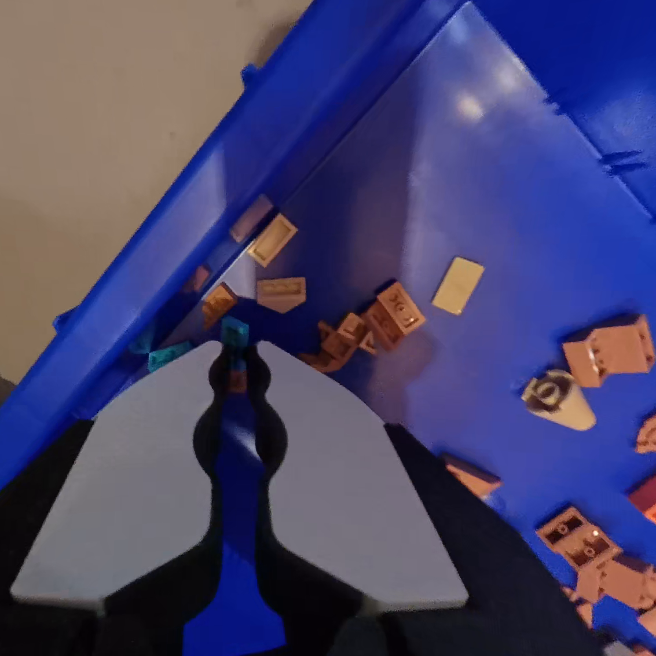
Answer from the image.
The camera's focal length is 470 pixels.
Guess how far the spot at pixel (x=409, y=590) is from the lens.
2.5 inches
depth from camera for the spot at pixel (x=573, y=35)
5.1 inches
Which is farther away in this picture, the tan tile at (x=458, y=286) or the blue bin at (x=286, y=162)?
the tan tile
The spot at pixel (x=527, y=297) further away than the spot at pixel (x=162, y=512)?
yes
Work out whether the spot at pixel (x=277, y=201) or the spot at pixel (x=248, y=406) is the more distant one.
the spot at pixel (x=248, y=406)
In the actual world, the blue bin at (x=286, y=162) is how far from the tan tile at (x=458, y=286)?
2.9 inches
